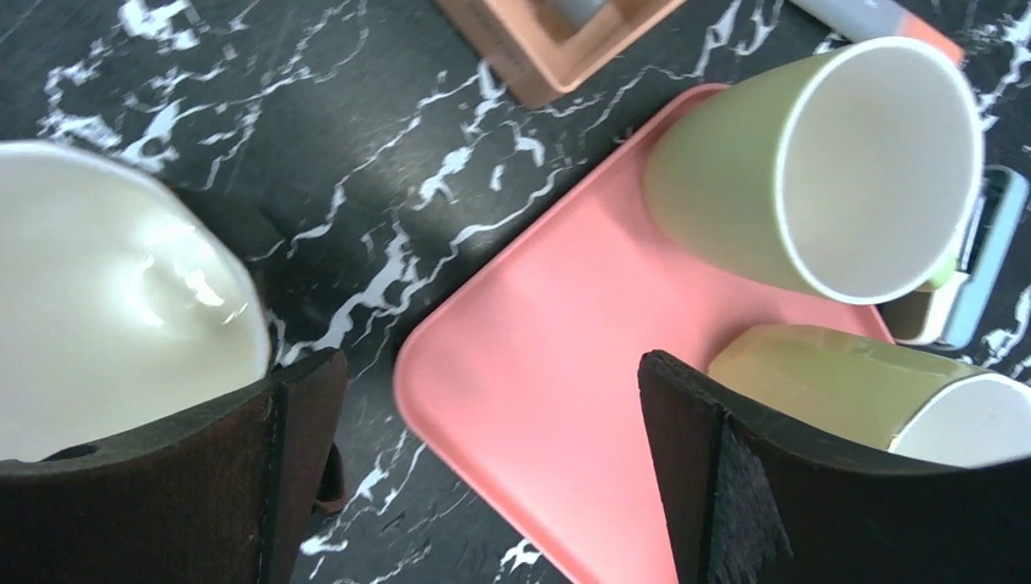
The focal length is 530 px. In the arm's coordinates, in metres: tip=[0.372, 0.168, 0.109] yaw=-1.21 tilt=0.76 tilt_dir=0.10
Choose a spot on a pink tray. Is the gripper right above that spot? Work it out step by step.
Pink tray: pixel (517, 361)
Where the gripper would land: (449, 312)
Error right in the picture ≈ 0.033 m
Error up in the picture ≈ -0.028 m
Picture right, in the arm's axes = (cos(yaw), sin(yaw)) = (cos(-1.21), sin(-1.21)) = (0.353, -0.936)
Picture up, in the arm's axes = (-sin(yaw), cos(yaw)) = (0.936, 0.353)
Move = error right × picture right + error up × picture up = 0.033 × (0.353, -0.936) + (-0.028) × (0.936, 0.353) = (-0.015, -0.041) m
Target = tip + move = (0.372, 0.168) + (-0.015, -0.041) = (0.357, 0.127) m
Distance to move = √((-0.015)² + (-0.041)²) = 0.044 m
Lined up (within 0.02 m)? 0.044 ≥ 0.02, so no
